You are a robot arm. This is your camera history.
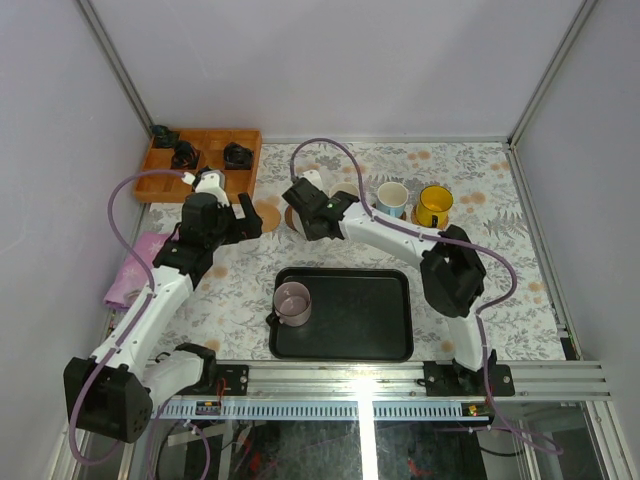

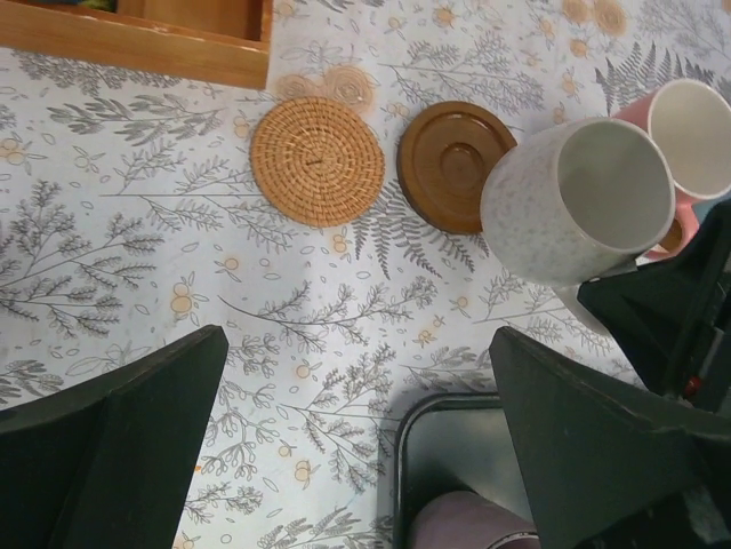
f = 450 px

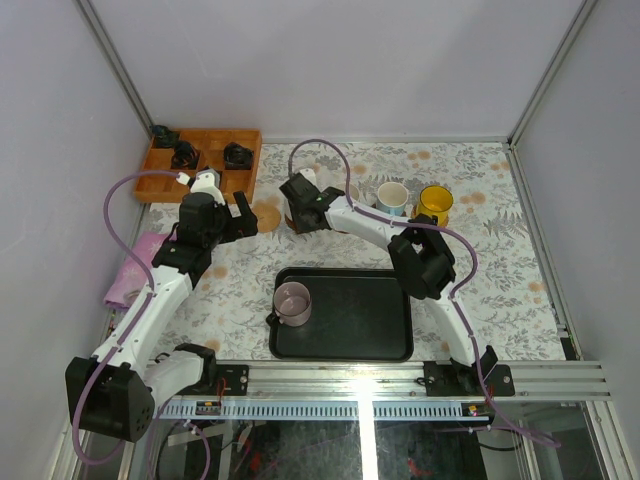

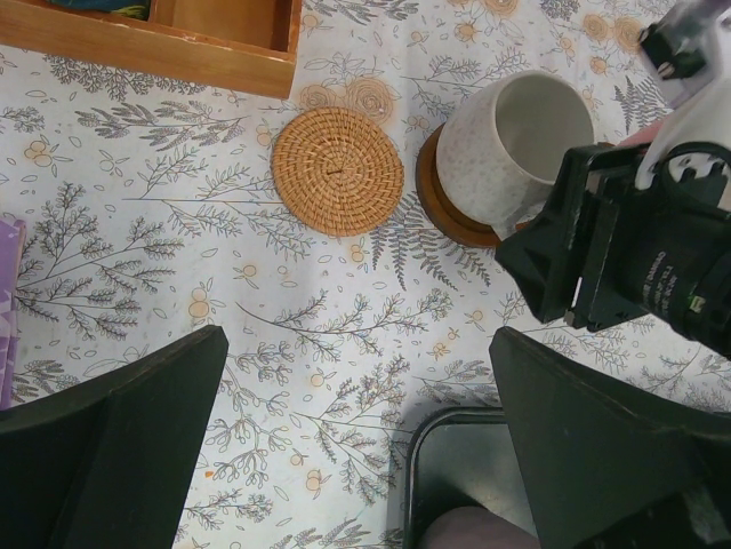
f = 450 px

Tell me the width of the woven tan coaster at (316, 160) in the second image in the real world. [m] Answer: about 0.100 m
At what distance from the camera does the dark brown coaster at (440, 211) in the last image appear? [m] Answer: about 0.342 m
